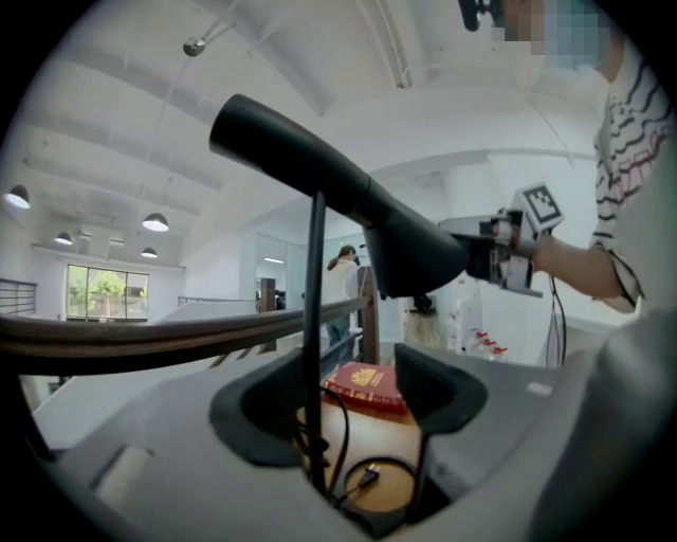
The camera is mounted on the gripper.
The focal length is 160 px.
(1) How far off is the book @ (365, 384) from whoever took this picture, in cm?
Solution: 46.9 cm.
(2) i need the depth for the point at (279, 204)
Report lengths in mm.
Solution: 2059 mm.
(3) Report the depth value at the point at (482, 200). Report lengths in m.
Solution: 1.538 m.
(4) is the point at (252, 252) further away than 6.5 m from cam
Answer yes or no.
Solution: No.
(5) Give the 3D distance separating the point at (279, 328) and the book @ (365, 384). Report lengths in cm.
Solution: 34.3 cm.
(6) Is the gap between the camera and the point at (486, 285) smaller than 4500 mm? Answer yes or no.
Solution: Yes.
